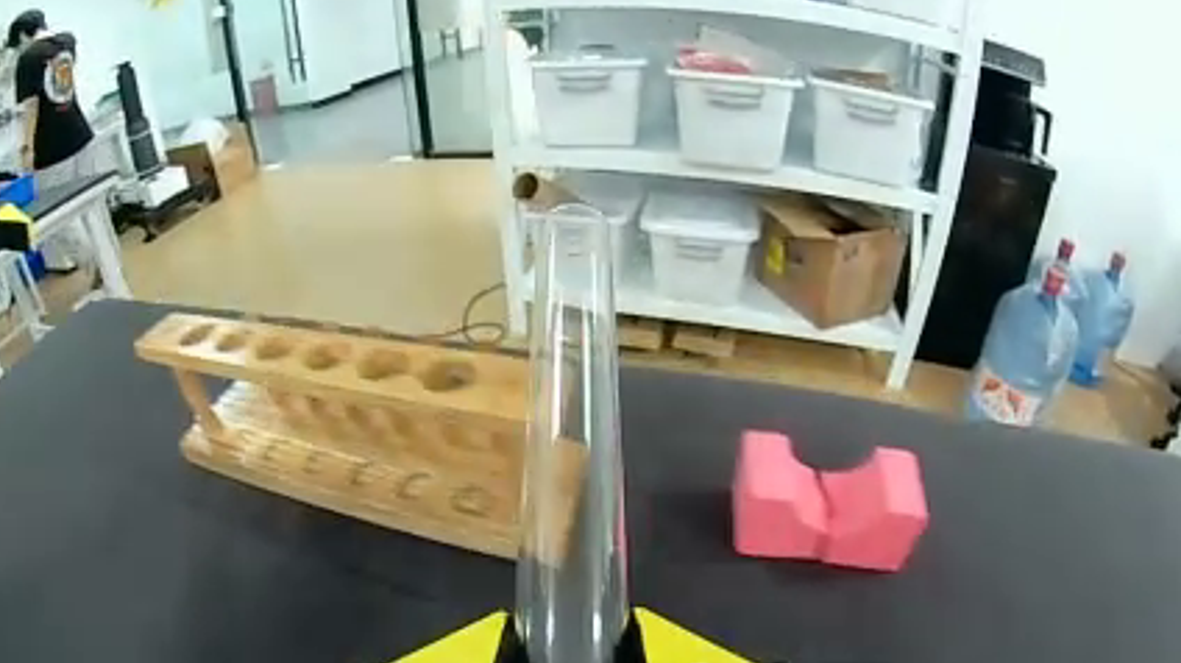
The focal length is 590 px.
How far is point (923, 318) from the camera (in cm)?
140.8
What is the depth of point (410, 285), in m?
2.111
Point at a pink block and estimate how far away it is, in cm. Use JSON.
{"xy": [781, 519], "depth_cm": 23.8}
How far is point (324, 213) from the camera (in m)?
2.771
